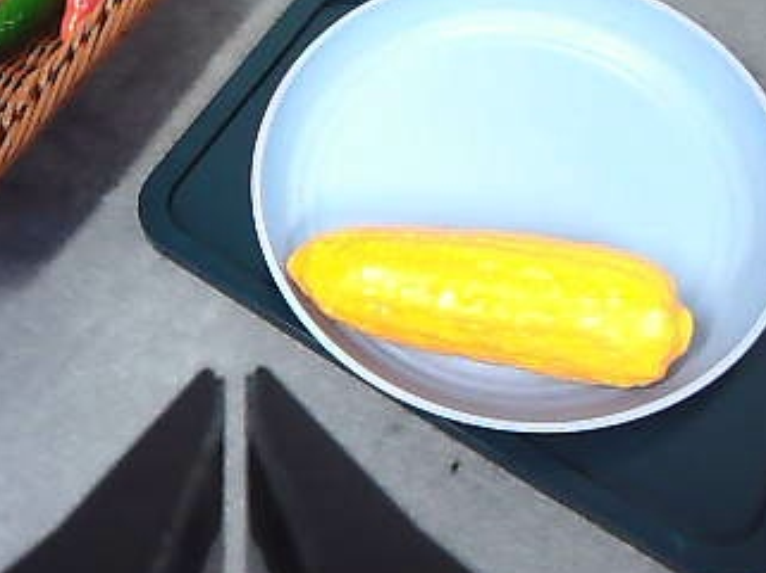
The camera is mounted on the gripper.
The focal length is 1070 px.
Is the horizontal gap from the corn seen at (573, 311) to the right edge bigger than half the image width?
No
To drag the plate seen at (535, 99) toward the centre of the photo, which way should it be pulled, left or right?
Left
